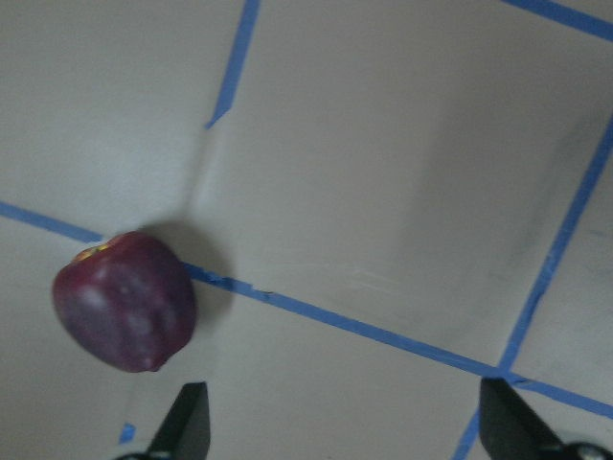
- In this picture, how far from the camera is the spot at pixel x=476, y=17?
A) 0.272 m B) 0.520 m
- A
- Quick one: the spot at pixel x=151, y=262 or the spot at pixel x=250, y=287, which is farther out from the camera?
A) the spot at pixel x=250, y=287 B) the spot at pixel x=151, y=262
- A
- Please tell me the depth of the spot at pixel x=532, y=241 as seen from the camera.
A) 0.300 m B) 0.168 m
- A
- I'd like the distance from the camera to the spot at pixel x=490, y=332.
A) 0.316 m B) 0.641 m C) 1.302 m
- A
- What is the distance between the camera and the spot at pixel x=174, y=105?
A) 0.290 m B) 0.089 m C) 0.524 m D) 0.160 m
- A
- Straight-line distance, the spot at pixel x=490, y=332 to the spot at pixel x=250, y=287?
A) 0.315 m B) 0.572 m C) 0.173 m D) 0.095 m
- C
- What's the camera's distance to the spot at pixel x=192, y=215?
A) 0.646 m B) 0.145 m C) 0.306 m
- C
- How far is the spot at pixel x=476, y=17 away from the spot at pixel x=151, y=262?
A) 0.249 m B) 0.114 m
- A
